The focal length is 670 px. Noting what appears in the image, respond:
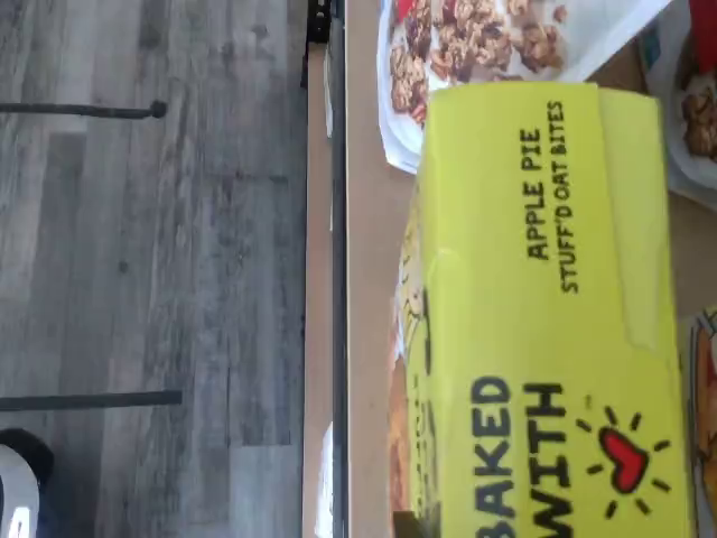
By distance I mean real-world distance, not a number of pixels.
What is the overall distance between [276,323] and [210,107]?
0.39m

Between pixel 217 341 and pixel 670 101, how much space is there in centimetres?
79.9

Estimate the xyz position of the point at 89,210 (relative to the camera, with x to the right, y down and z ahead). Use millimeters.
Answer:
(-430, -109, 1047)

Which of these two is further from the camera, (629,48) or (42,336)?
(42,336)

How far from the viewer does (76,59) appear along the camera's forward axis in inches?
44.60

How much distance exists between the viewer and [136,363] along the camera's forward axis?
97.9cm

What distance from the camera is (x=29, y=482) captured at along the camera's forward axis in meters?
0.68

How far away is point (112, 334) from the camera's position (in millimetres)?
988

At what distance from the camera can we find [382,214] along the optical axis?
0.982ft

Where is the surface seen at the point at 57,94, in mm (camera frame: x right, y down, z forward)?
(-505, -303, 1108)

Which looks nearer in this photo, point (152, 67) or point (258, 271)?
point (258, 271)

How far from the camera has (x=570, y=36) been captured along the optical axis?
196 millimetres

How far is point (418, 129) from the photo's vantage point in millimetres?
275

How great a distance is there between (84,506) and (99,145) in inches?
21.59

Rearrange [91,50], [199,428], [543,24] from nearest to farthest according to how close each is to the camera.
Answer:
[543,24] < [199,428] < [91,50]

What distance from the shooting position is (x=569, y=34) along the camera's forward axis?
195 millimetres

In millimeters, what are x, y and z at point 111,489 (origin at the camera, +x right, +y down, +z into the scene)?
(-347, 281, 920)

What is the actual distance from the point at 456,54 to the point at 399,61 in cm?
4.5

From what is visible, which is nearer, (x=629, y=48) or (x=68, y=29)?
(x=629, y=48)

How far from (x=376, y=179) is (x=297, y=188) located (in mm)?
816

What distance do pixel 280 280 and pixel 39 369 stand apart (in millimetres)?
361

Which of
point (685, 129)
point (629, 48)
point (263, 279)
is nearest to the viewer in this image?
point (685, 129)

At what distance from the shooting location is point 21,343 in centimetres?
97.0
